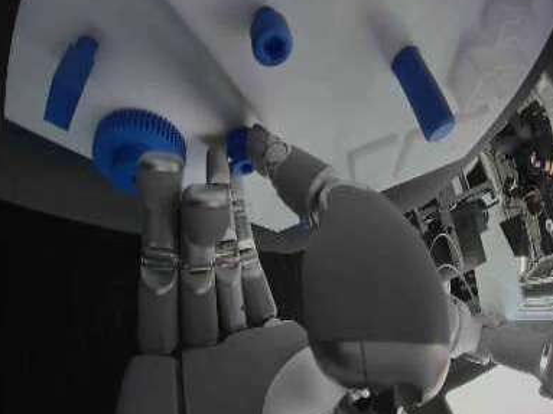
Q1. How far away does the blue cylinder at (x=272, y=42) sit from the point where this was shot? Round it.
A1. 2 in.

